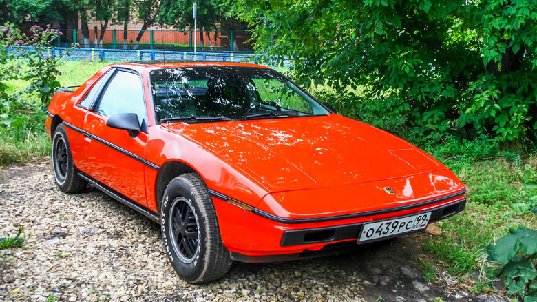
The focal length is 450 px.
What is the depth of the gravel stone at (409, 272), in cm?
321.9
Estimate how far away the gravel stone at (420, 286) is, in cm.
304.3
